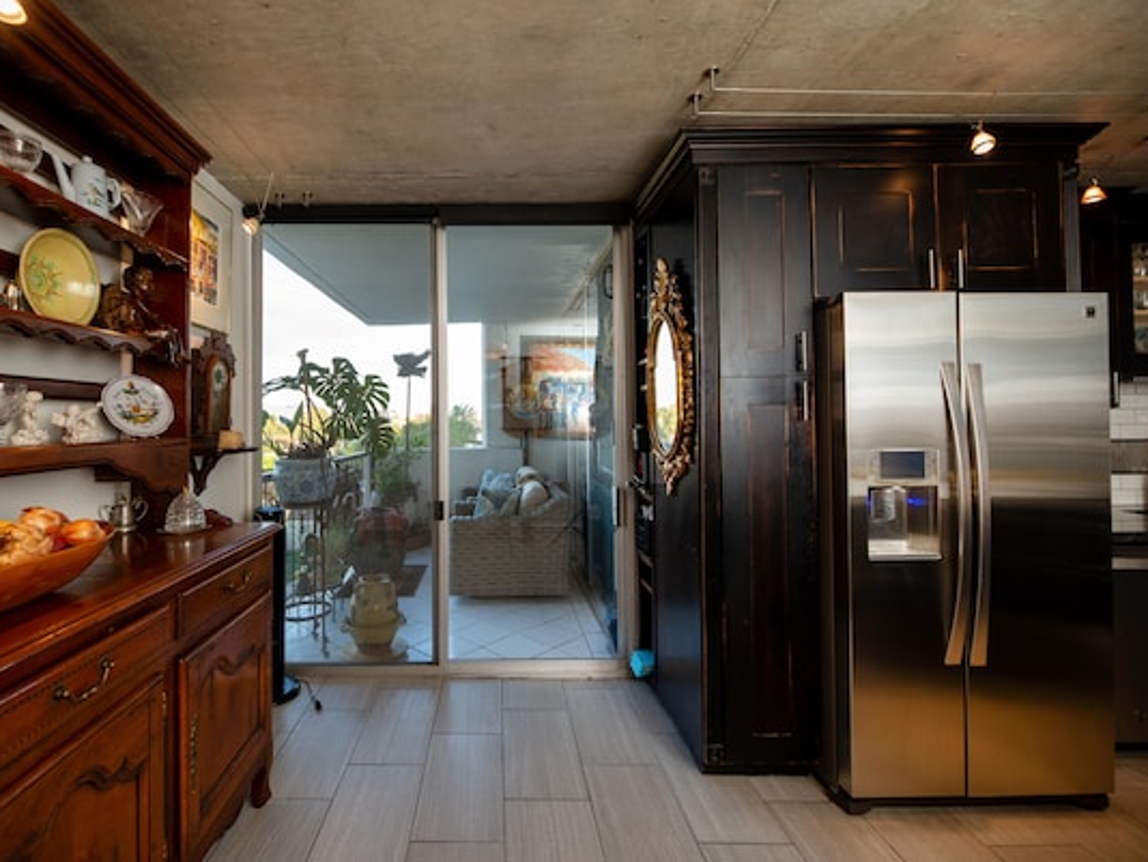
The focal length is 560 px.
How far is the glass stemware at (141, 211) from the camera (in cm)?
198.5
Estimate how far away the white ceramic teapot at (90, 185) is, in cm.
173.0
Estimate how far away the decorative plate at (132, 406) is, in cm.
194.8
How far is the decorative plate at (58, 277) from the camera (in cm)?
172.0
